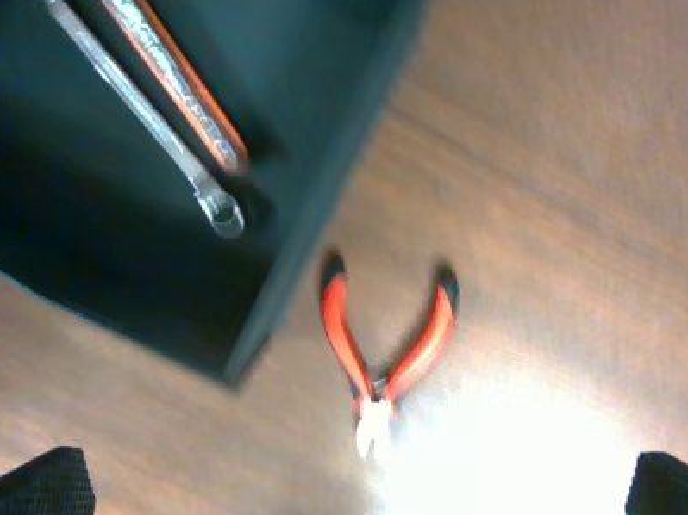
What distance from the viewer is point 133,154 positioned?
0.30 m

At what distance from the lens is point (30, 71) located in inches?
11.77

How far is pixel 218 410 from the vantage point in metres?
0.32

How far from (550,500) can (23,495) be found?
12.29 inches

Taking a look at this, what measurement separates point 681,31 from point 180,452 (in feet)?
1.17

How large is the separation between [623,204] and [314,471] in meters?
0.23

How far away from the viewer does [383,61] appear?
0.22m

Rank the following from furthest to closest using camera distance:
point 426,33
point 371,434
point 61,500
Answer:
point 371,434, point 426,33, point 61,500

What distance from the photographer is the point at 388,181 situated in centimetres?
29.9

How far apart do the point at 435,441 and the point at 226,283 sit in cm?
14.9

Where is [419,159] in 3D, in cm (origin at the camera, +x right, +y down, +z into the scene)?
(4.0, -5.2, 29.6)

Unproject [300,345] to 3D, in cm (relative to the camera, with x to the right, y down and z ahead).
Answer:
(-2.4, 4.9, 31.4)

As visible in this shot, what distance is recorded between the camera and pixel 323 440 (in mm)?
321

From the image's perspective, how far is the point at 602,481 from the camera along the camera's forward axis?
12.39 inches

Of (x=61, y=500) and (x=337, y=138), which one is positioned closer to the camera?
(x=61, y=500)

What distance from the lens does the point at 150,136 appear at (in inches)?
11.81

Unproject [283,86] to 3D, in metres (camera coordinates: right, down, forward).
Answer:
(-0.031, -0.088, 0.293)

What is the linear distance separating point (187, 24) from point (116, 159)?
7.9cm

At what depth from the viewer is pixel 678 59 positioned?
0.28m

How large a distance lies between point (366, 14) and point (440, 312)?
0.16m

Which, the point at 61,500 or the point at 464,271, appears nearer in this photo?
the point at 61,500

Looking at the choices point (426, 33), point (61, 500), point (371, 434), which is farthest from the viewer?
point (371, 434)

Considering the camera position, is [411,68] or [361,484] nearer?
[411,68]
